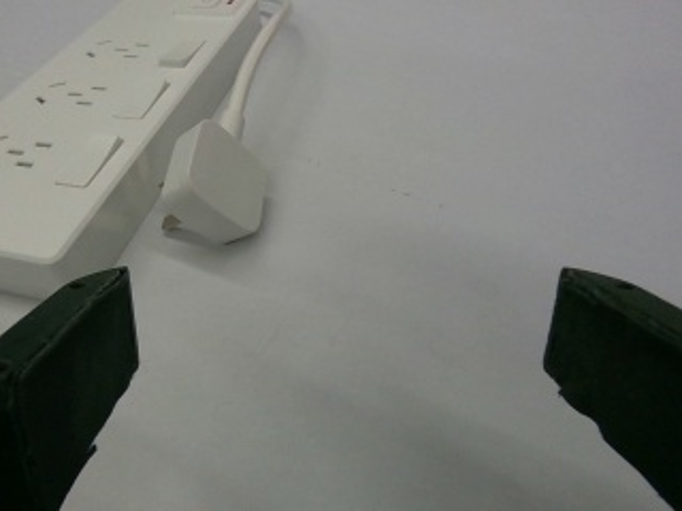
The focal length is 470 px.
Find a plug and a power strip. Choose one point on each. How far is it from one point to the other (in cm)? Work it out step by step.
Plug: pixel (214, 186), depth ≈ 16.1 cm
Power strip: pixel (13, 218), depth ≈ 16.1 cm
Offset in the image plane ≈ 7.1 cm
Depth offset = 16.1 - 16.1 = 0.0 cm
Total distance = √(offset in the image plane² + depth offset²) = √(7.1² + 0.0²) = 7.1 cm
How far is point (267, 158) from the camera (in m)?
0.212
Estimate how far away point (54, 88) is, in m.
0.220
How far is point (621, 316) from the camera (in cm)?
7.4
